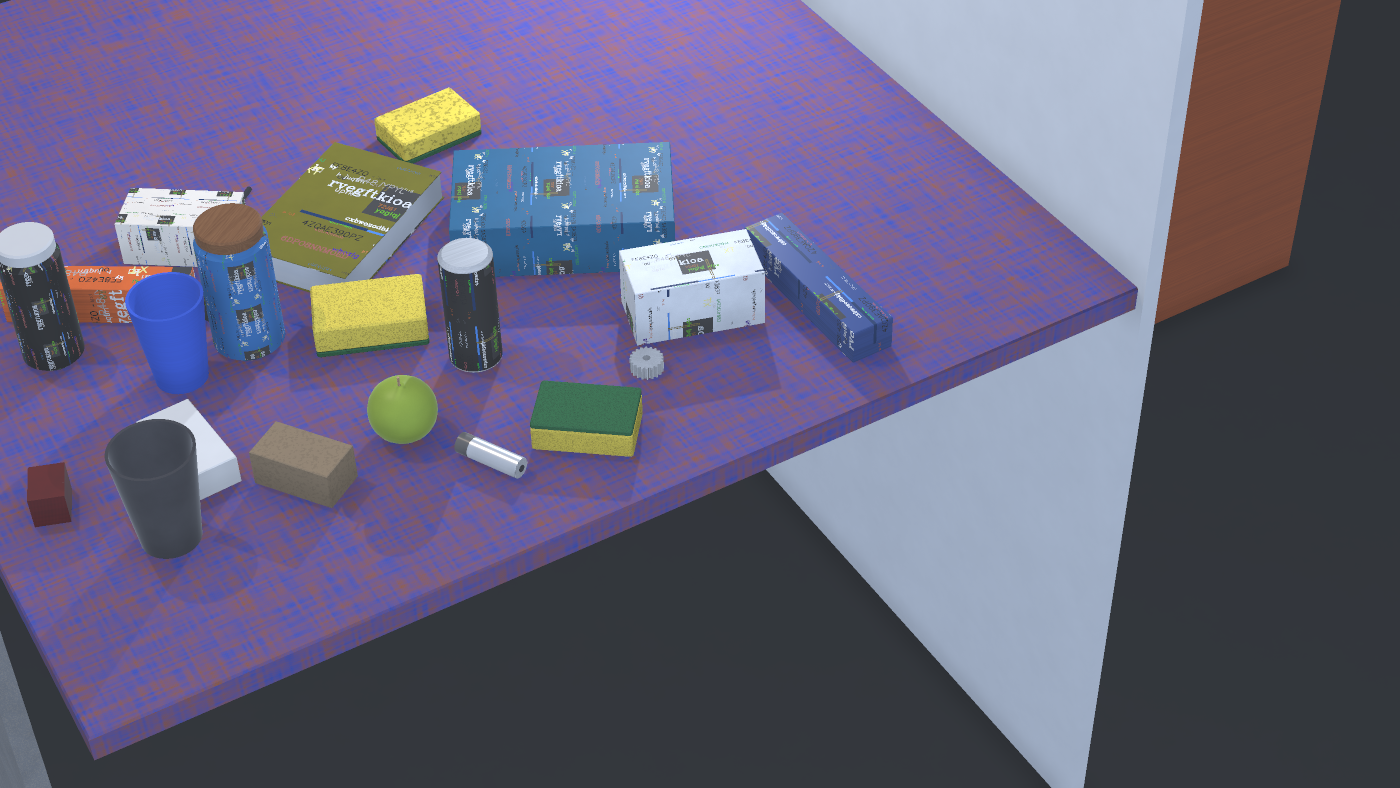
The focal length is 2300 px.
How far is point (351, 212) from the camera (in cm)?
241.4
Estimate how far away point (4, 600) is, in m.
3.213
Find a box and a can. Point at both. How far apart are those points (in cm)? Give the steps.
Box: pixel (563, 204), depth ≈ 237.0 cm
Can: pixel (470, 304), depth ≈ 221.2 cm
Gap in the image plane ≈ 13.5 cm
Depth gap = 237.0 - 221.2 = 15.8 cm
Straight-line distance = √(gap in the image plane² + depth gap²) = √(13.5² + 15.8²) = 20.8 cm
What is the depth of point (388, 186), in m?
2.447
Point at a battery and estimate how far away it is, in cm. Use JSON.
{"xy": [490, 455], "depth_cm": 216.1}
